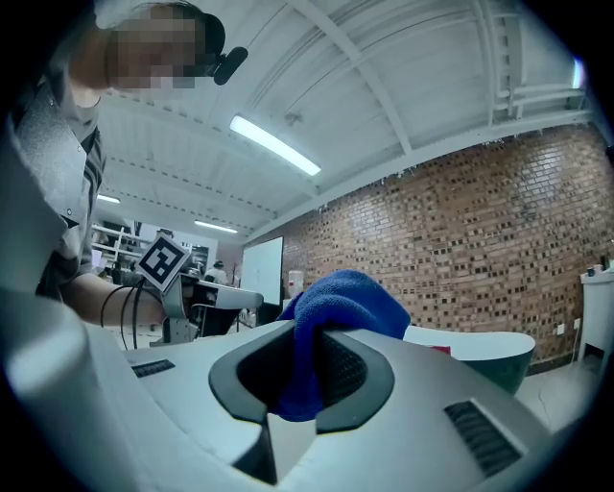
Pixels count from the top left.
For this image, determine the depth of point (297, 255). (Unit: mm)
2955 mm from the camera.
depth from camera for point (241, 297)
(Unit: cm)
About 21.1 cm.
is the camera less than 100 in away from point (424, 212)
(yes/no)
Yes.
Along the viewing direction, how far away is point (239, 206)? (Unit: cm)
352.9 cm, roughly.
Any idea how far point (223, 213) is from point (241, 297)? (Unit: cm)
That's roughly 475.8 cm.
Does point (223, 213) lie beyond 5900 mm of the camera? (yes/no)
No.
